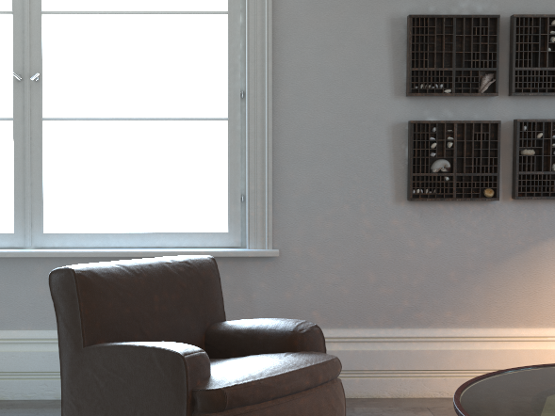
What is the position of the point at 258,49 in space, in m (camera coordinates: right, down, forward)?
(-0.10, -0.82, 4.32)

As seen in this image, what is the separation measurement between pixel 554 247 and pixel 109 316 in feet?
8.07

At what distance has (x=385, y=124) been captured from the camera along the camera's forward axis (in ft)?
14.4

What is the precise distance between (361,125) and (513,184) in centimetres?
85

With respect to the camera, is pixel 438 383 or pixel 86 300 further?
pixel 438 383

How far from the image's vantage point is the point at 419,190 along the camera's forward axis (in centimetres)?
434

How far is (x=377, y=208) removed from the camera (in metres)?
4.39

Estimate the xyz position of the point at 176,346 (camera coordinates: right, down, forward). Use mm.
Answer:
(-344, 474, 2842)

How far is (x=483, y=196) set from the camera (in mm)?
4409

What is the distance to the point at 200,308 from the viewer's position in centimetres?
355

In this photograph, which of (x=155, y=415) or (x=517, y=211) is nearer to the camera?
(x=155, y=415)

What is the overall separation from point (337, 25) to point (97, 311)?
2.07 m

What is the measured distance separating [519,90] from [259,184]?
1.44 meters

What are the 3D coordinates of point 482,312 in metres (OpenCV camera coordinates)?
(1.08, 0.55, 4.43)

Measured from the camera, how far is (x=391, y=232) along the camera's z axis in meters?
4.40

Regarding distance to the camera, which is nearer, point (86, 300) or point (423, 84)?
point (86, 300)

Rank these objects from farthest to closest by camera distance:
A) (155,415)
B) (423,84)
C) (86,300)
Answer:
(423,84) > (86,300) > (155,415)

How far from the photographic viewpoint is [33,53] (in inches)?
170

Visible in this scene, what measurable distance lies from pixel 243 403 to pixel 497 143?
88.2 inches

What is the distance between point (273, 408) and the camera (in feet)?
9.35

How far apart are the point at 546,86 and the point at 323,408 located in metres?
2.25

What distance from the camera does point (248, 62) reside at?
433 centimetres

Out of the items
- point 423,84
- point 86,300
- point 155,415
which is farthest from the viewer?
point 423,84
